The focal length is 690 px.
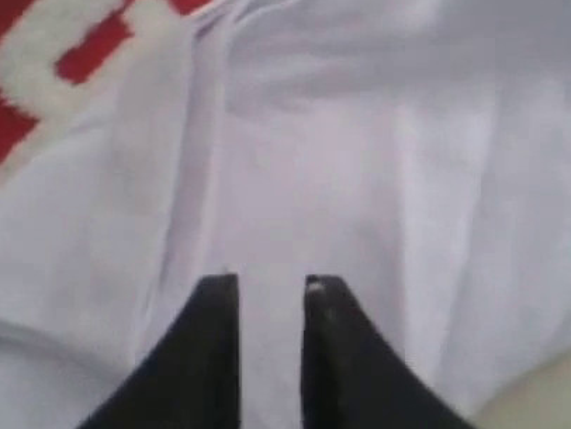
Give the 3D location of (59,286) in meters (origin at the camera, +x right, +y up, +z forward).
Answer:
(-0.061, -0.019, 0.190)

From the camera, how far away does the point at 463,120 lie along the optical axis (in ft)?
0.619

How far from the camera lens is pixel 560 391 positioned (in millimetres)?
187

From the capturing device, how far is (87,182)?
7.47 inches

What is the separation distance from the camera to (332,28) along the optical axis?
0.620ft

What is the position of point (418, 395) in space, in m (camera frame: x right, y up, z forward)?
(0.015, -0.020, 0.082)

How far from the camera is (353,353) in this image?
0.091 meters

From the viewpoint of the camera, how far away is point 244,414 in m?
0.189

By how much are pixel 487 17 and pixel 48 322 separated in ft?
0.478

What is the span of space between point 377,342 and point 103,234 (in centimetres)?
11.4

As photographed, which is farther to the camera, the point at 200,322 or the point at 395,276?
the point at 395,276

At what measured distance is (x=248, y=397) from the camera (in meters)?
0.189

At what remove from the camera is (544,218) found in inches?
7.33

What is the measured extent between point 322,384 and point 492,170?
111mm

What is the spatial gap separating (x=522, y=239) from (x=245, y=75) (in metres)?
0.086

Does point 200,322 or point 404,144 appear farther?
point 404,144

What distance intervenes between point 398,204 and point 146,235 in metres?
0.069

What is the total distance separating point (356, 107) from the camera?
0.189m

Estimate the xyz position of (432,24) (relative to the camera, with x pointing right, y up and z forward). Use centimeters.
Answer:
(4.1, 5.3, 18.9)

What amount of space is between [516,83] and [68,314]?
13.7 centimetres

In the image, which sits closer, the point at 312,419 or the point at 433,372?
the point at 312,419
